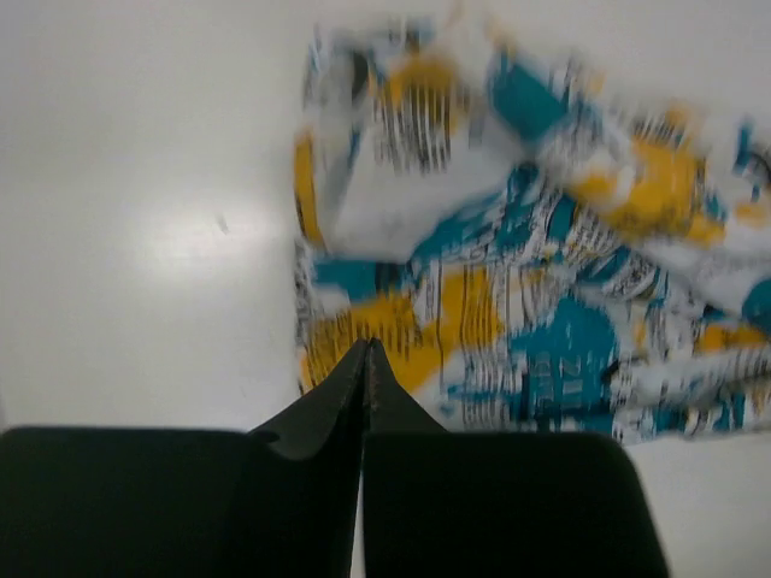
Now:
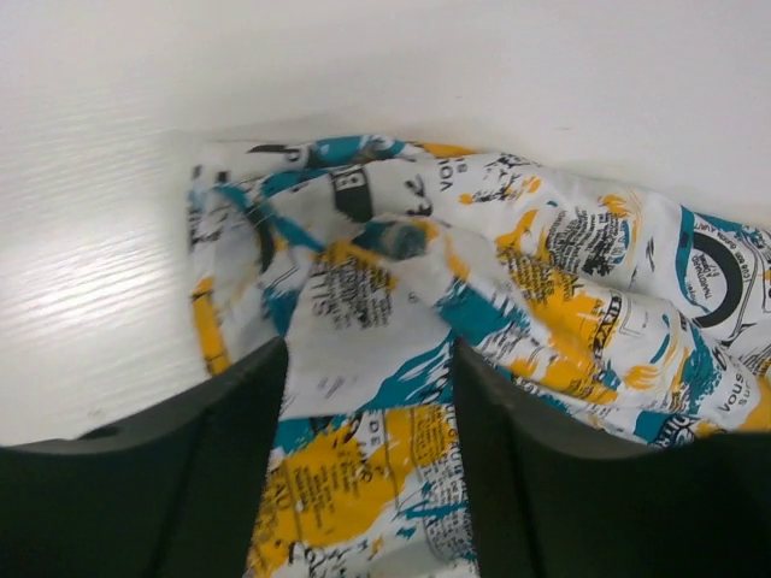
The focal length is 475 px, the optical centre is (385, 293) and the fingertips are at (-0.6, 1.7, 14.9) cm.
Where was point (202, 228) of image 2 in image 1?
[315, 92]
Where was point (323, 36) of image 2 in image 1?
out of view
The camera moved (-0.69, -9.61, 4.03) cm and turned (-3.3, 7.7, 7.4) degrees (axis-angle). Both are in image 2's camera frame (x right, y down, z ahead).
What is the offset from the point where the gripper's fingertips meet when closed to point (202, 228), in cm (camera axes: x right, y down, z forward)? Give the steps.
Match in image 1: (315, 92)
Lens distortion: small
Corrected for the turn = (315, 92) rotated by (3.3, -7.7, -7.4) degrees = (216, 67)
Disparity in y = 67 - 228 = -161 px
Pixels from centre = 67 - 293 = -226 px
Depth = (focal length * move down - pixels from centre * move ahead) / disparity = (475 * (-9.61) - (-226) * 4.03) / (-161) = (-4564.75 - (-910.78)) / (-161) = -3653.97 / (-161) = 22.7 cm
Right of the camera = (x - centre x) * depth / focal length = (202 - 385) * 22.7 / 475 = -8.7 cm
Down from the camera = (y - centre y) * depth / focal length = (228 - 293) * 22.7 / 475 = -3.1 cm
From the fingertips = (right, down, depth) - fingertips = (-8.7, -3.1, 22.7) - (-0.6, 1.7, 14.9) = (-8.1, -4.8, 7.8) cm
Would closing now pinch that exact spot? no
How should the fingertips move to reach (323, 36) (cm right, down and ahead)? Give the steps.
Match in image 1: out of view, so can't triangulate
Depth: about 24.7 cm
Right of the camera: about -3.3 cm
Down from the camera: about -13.5 cm
From the fingertips = (right, down, depth) - fingertips = (-3.3, -13.5, 24.7) - (-0.6, 1.7, 14.9) = (-2.7, -15.2, 9.8) cm
Would closing now pinch that exact spot? no
